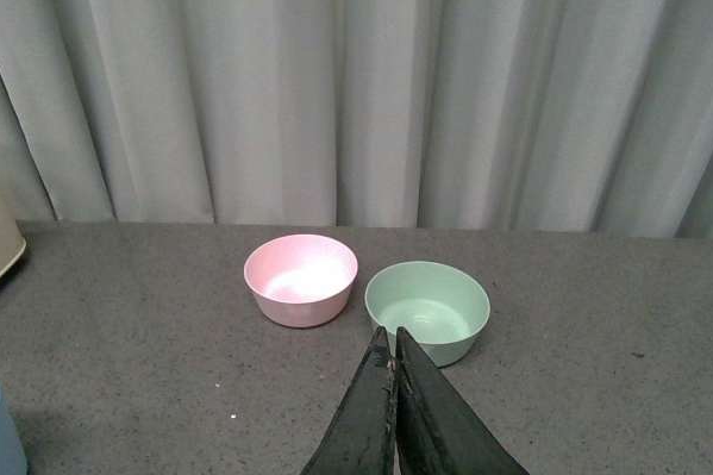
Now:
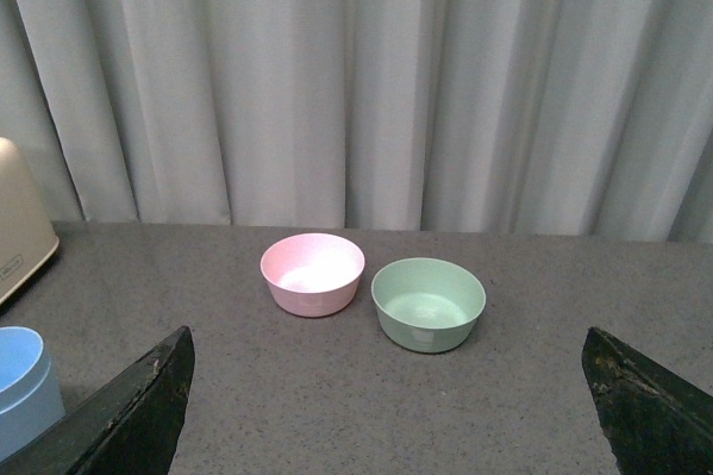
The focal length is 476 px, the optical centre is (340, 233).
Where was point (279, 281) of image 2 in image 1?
[263, 290]
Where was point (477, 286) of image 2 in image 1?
[480, 293]
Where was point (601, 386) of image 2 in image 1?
on the gripper
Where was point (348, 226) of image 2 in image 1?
[339, 223]
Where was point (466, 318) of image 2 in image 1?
[468, 329]
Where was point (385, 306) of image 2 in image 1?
[379, 316]
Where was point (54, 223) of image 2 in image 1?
[21, 223]
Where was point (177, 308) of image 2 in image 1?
[154, 319]
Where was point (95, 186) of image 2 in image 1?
[66, 183]
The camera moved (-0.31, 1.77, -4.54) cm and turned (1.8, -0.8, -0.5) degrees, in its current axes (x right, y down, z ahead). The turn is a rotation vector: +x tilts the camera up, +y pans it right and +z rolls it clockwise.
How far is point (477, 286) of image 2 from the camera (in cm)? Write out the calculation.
Same point in image 1: (480, 293)
Lens distortion: small
Corrected for the turn = (480, 293) rotated by (-1.8, 0.8, 0.5) degrees = (487, 310)
Parallax in y = 310 − 286 = 24 px
Pixels from centre = 310 − 233 = 77 px
Depth = (focal length × move down − pixels from centre × move ahead) / parallax = (476 × 1.77 − 77 × (-4.54)) / 24 = (842.52 − (-349.58)) / 24 = 1192.1 / 24 = 49.7 cm
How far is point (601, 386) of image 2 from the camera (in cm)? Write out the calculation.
Same point in image 1: it moves with the camera, so can't triangulate
Depth ≈ 9.3 cm
